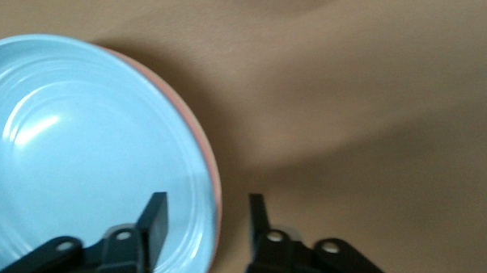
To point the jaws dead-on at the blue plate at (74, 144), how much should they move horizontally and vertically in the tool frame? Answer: Left by 9.6 cm; up by 2.1 cm
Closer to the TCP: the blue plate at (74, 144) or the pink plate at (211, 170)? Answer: The pink plate
